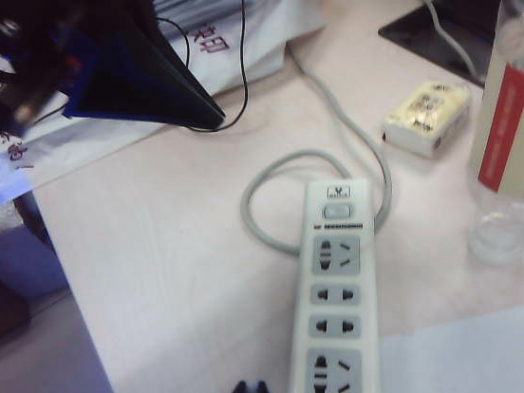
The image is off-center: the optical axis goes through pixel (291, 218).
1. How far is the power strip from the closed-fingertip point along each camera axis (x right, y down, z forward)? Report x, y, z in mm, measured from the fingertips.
(36, 60, 172)
